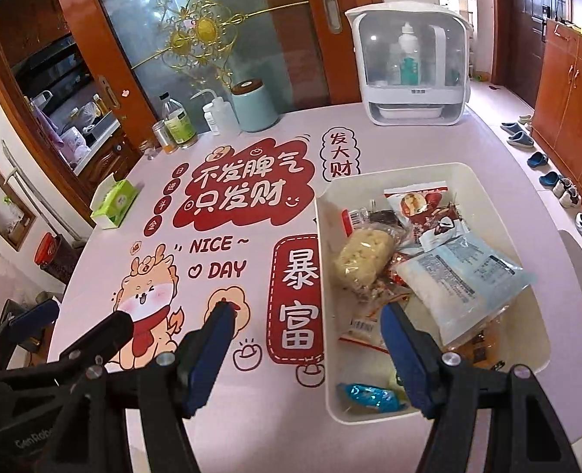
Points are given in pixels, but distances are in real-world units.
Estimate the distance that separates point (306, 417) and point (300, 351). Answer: 90 millimeters
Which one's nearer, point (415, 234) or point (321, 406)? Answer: point (321, 406)
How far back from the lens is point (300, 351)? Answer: 323 millimeters
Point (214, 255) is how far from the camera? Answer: 463 millimeters
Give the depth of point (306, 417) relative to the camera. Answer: 266 millimeters
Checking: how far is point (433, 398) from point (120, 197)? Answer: 779 millimeters
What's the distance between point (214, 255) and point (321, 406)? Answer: 311 millimeters
